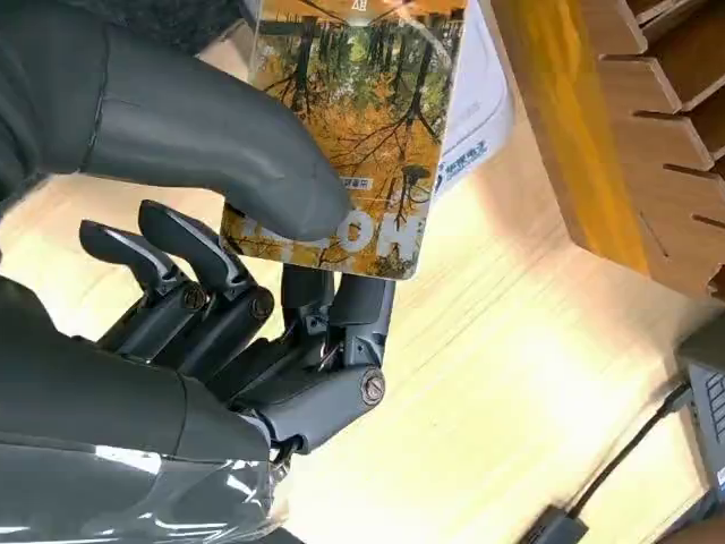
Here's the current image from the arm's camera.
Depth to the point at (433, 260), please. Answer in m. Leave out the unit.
0.278
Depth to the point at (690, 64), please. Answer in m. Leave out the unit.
0.207
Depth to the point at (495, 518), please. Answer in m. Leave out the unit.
0.399
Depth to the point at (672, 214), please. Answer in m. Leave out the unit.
0.222
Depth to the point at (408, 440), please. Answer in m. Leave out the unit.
0.325
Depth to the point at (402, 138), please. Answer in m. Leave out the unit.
0.120
